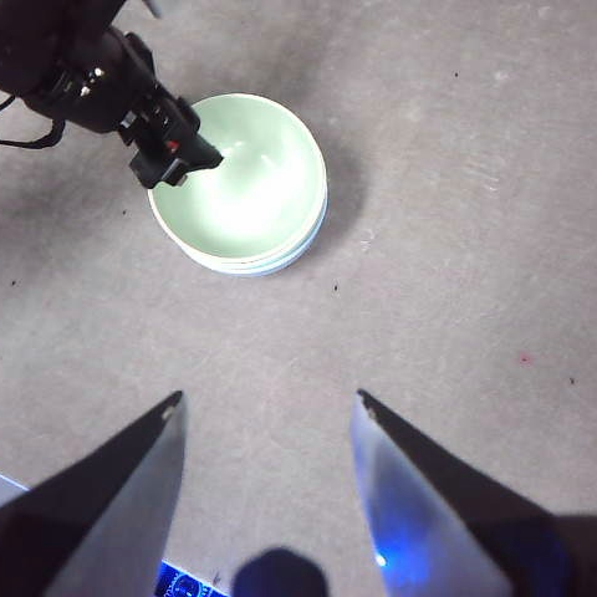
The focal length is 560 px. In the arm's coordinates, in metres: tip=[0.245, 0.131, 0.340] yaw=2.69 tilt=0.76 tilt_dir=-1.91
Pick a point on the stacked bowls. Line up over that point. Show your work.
Stacked bowls: at (241, 187)
Where the gripper would land: (312, 486)
Gap right in the image: about -0.057 m
Gap up in the image: about 0.253 m
Image right, in the arm's axes = (cos(yaw), sin(yaw)) = (cos(2.69), sin(2.69)) = (-0.900, 0.436)
Image up, in the arm's axes = (-sin(yaw), cos(yaw)) = (-0.436, -0.900)
Move = gap right * image right + gap up * image up = -0.057 * (-0.900, 0.436) + 0.253 * (-0.436, -0.900) = (-0.059, -0.253) m
New position = tip + move = (0.245, 0.131) + (-0.059, -0.253) = (0.186, -0.122) m
Distance to move = sqrt((-0.059)^2 + (-0.253)^2) = 0.260 m
Lined up before moving (within 0.02 m)? 0.260 >= 0.02, so no
